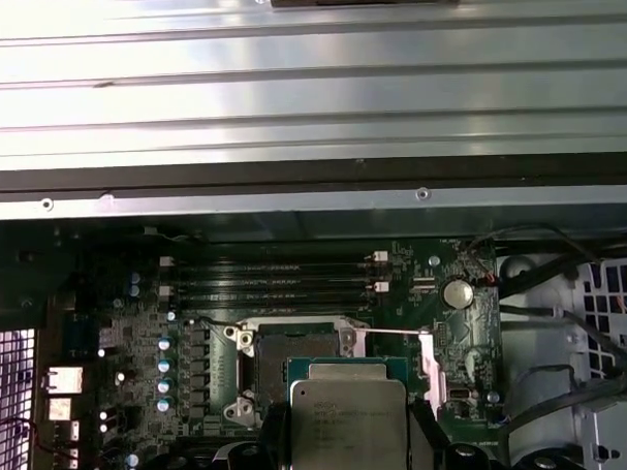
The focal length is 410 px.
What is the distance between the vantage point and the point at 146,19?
1.157 feet

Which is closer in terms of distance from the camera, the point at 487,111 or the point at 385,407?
the point at 385,407

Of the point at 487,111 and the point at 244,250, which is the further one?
the point at 487,111

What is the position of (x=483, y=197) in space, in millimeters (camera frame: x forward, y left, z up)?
(145, -61, 13)

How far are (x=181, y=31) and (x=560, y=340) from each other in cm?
38.9

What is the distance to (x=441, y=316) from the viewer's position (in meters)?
0.285

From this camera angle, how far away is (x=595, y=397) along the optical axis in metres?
0.205

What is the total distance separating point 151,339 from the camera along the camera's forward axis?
0.290 metres

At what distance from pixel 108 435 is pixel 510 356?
0.948 ft

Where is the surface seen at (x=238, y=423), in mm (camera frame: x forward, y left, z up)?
(279, 52, -130)

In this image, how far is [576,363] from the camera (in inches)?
11.44

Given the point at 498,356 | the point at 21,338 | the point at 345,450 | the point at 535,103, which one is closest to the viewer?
the point at 345,450

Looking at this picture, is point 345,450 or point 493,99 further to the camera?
point 493,99

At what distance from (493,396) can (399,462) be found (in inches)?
6.84

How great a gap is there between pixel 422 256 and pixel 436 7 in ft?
0.693

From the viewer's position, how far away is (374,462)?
0.133 meters

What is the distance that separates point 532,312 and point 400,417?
0.208 meters

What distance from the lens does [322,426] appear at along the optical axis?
13.7 centimetres

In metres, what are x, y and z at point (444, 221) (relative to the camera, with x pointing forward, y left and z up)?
(0.238, -0.076, 0.008)

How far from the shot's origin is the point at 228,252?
29.7 cm

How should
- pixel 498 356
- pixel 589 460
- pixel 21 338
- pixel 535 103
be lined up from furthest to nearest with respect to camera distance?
pixel 535 103 → pixel 498 356 → pixel 21 338 → pixel 589 460

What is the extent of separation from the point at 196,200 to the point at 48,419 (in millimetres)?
216

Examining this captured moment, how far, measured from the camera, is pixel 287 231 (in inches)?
10.50
